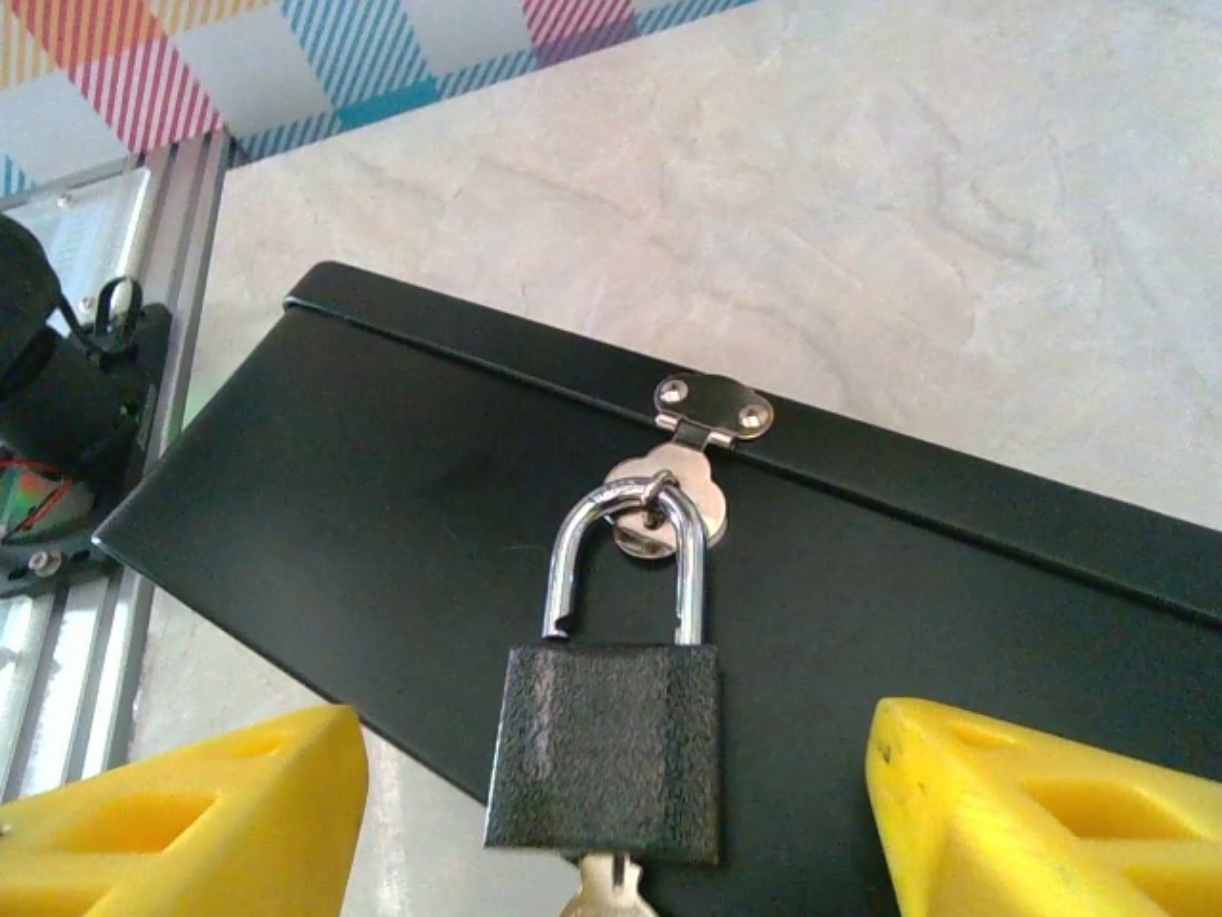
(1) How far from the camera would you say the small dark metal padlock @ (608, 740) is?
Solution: I'd estimate 10.2 centimetres.
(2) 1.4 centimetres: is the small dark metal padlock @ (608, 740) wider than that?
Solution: yes
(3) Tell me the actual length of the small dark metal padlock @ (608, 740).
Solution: Probably 5.7 centimetres.
